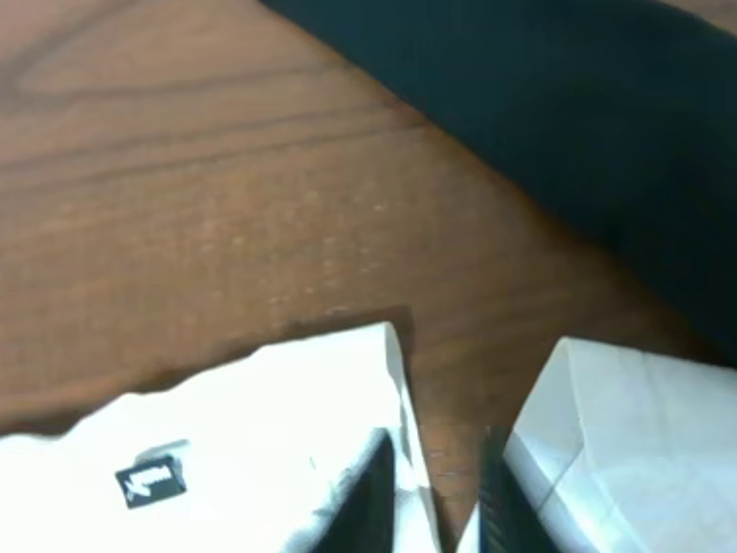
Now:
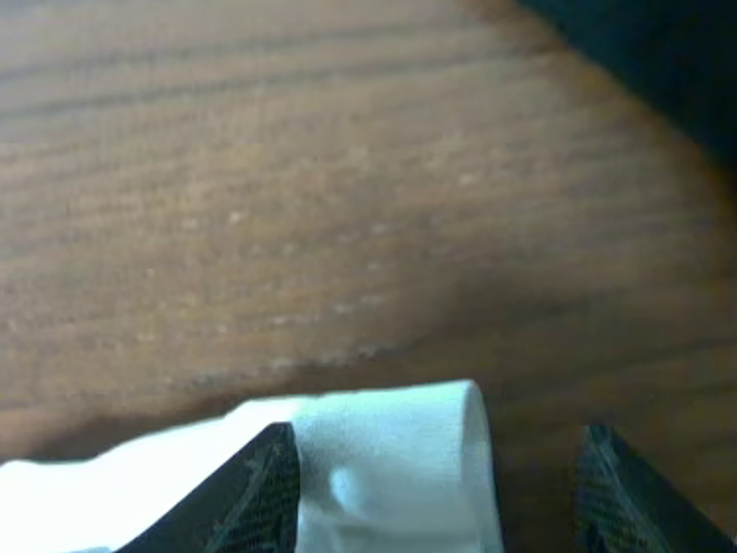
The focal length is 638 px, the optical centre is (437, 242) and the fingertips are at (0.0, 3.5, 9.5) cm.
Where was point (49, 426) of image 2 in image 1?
[132, 381]
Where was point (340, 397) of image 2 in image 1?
[316, 339]
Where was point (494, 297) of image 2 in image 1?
[400, 275]
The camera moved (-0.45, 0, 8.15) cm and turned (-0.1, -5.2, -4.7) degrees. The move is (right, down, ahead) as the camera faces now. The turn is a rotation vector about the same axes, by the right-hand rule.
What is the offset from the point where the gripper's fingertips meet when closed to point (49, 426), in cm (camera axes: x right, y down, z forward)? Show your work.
In image 1: (132, 381)
Lens distortion: small
Corrected for the turn = (132, 381) rotated by (0.1, 5.2, 4.7) degrees = (191, 352)
Parallax in x = 191 - 49 = 142 px
Pixels from centre = 191 - 437 = -246 px
Depth = (focal length * move right - pixels from centre * move ahead) / parallax = (638 * (-0.45) - (-246) * 8.15) / 142 = (-287.1 - (-2004.9)) / 142 = 1717.8 / 142 = 12.1 cm
Right of the camera = (x - centre x) * depth / focal length = (49 - 437) * 12.1 / 638 = -7.4 cm
Down from the camera = (y - centre y) * depth / focal length = (426 - 242) * 12.1 / 638 = 3.5 cm
Offset = (right, down, depth) - fingertips = (-7.4, 3.5, 12.1) - (0.0, 3.5, 9.5) = (-7.4, 0.0, 2.6) cm
Is that point where the fingertips would close? no
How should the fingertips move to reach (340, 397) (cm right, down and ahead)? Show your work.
In image 1: (316, 339)
Lens distortion: small
Corrected for the turn = (316, 339) rotated by (0.1, 5.2, 4.7) degrees = (368, 329)
Parallax in y = 329 - 397 = -68 px
Pixels from centre = 329 - 242 = 87 px
Depth = (focal length * move down - pixels from centre * move ahead) / parallax = (638 * 0 - 87 * 8.15) / (-68) = (0 - 709.05) / (-68) = -709.05 / (-68) = 10.4 cm
Right of the camera = (x - centre x) * depth / focal length = (340 - 437) * 10.4 / 638 = -1.6 cm
Down from the camera = (y - centre y) * depth / focal length = (397 - 242) * 10.4 / 638 = 2.5 cm
Offset = (right, down, depth) - fingertips = (-1.6, 2.5, 10.4) - (0.0, 3.5, 9.5) = (-1.6, -1.0, 0.9) cm
Is that point where the fingertips would close? maybe
